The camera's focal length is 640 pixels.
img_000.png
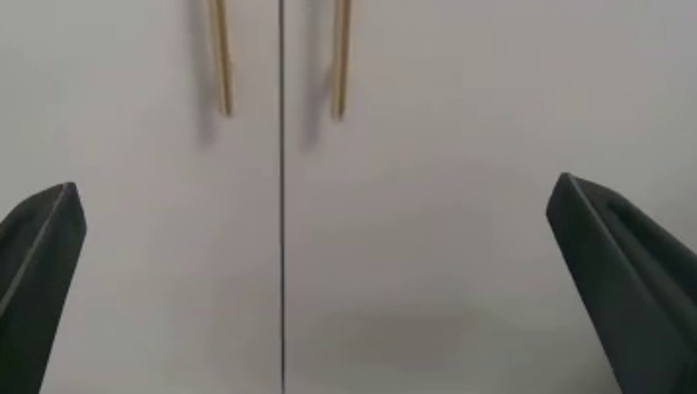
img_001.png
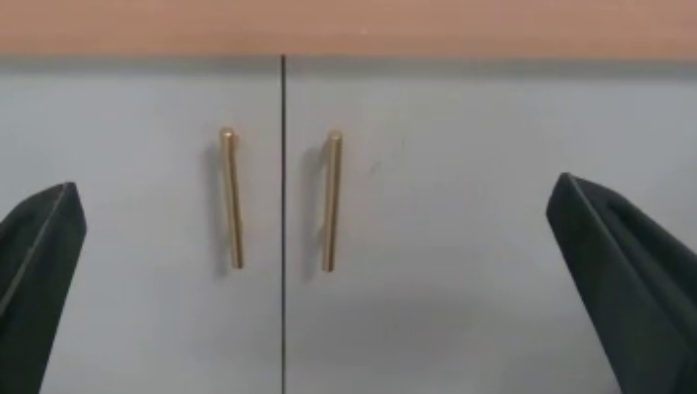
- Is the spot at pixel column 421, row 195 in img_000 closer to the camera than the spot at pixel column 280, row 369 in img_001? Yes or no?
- yes
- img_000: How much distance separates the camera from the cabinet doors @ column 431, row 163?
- 50.6 centimetres
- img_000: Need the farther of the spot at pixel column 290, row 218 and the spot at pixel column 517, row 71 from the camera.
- the spot at pixel column 290, row 218
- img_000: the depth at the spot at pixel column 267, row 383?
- 68.9 centimetres
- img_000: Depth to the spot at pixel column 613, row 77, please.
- 47.1 centimetres
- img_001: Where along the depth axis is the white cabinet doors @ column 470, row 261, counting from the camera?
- 58.0 centimetres
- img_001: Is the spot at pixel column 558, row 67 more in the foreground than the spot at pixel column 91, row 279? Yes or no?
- yes
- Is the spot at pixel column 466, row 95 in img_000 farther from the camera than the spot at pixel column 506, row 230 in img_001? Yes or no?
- no
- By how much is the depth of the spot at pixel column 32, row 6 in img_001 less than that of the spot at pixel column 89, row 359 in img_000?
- 24.4 centimetres
